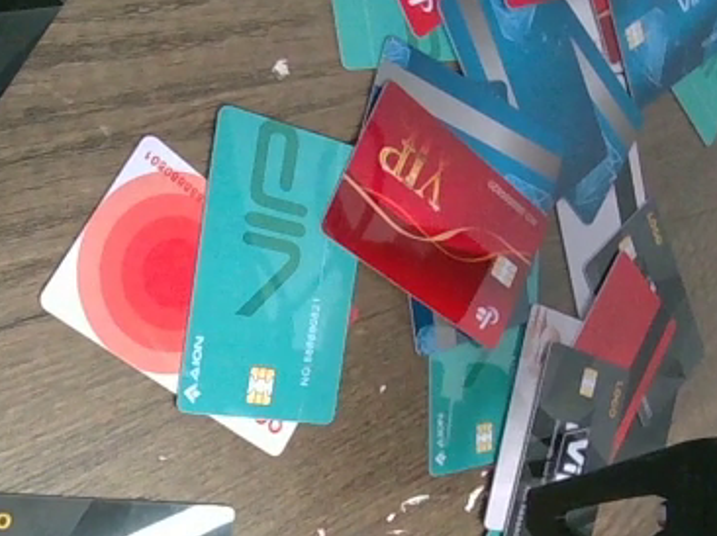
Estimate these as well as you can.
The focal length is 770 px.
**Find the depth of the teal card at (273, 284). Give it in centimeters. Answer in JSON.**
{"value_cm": 22.5}

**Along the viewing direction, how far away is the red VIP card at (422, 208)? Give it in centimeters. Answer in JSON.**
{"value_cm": 25.1}

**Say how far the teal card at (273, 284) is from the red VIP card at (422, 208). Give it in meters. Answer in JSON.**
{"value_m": 0.061}

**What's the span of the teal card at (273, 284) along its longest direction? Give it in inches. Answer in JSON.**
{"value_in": 3.4}

